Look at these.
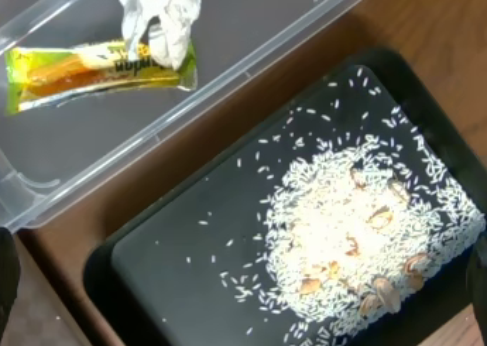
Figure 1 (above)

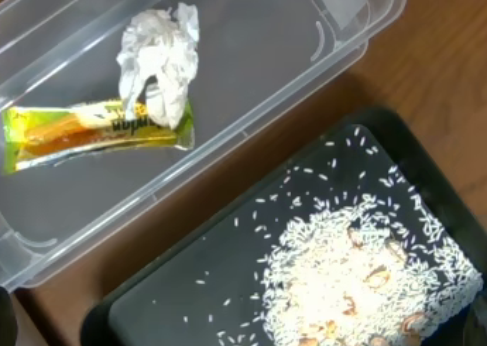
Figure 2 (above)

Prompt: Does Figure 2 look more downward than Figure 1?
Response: no

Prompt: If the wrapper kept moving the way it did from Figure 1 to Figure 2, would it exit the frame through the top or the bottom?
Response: the bottom

